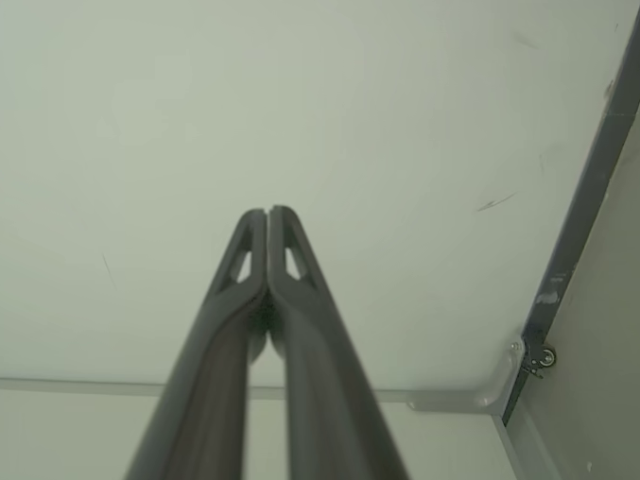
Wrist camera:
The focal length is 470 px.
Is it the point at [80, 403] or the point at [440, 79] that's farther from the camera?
point at [80, 403]

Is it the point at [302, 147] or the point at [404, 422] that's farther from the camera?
point at [404, 422]

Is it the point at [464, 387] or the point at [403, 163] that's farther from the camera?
point at [464, 387]

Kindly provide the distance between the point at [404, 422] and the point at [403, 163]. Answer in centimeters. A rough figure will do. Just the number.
60

